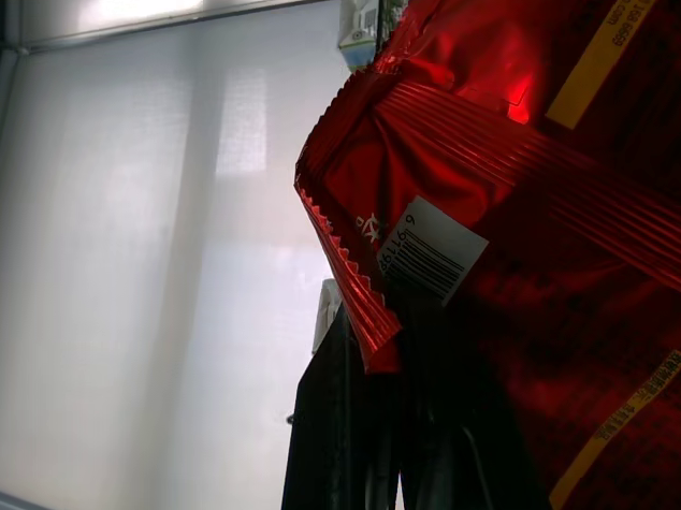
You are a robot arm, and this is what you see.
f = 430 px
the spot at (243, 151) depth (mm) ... 854
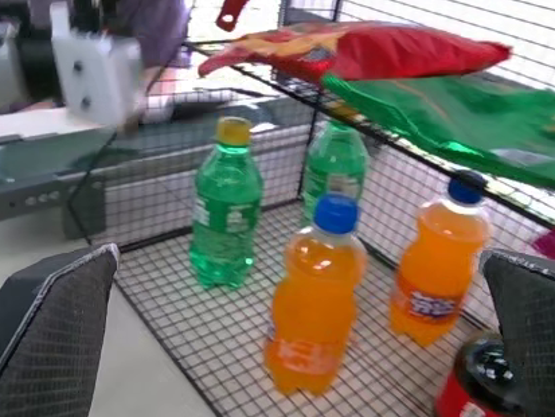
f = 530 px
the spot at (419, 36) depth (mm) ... 388
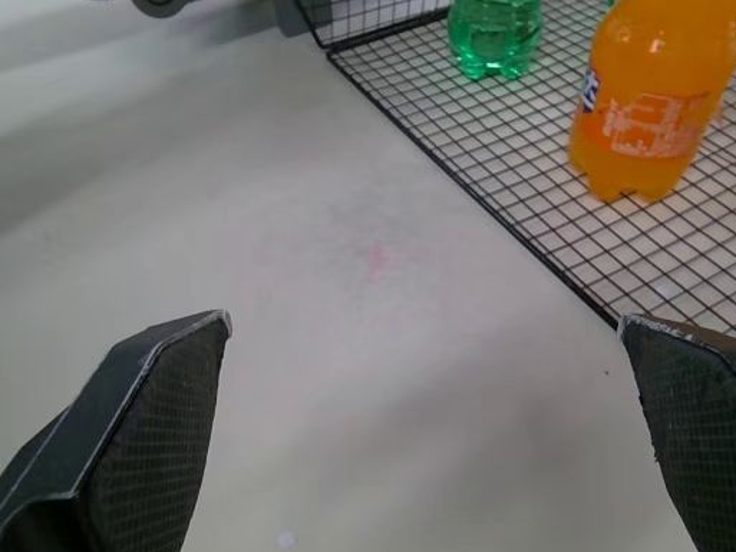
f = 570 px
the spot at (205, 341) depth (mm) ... 93
